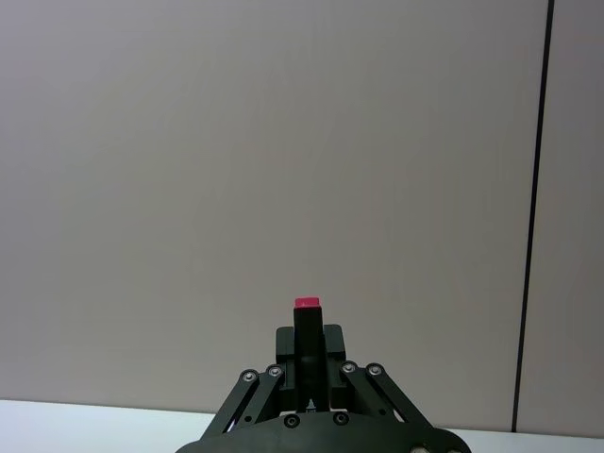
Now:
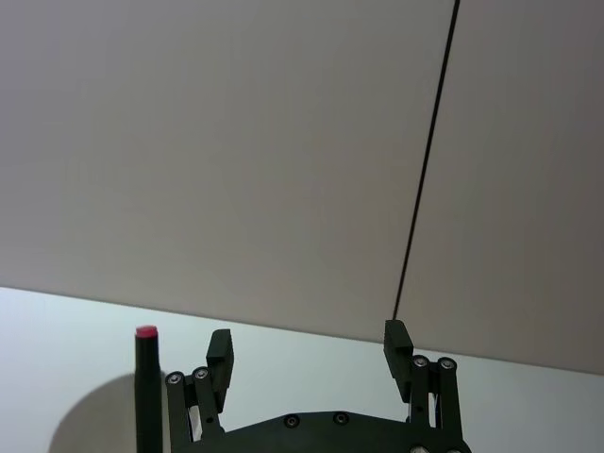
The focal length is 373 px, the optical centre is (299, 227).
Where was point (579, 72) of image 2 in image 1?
out of view
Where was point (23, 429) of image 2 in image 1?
out of view
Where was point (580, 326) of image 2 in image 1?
out of view
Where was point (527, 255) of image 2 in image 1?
out of view
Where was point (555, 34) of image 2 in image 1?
out of view
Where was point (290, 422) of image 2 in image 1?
on the gripper
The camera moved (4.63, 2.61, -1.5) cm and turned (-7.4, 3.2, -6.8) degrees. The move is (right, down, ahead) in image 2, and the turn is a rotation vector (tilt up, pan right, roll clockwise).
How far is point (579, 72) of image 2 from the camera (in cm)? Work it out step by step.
In image 1: out of view, so can't triangulate
Estimated depth ≈ 35.8 cm
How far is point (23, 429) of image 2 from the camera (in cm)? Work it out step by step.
In image 1: out of view, so can't triangulate
Estimated depth ≈ 38.3 cm
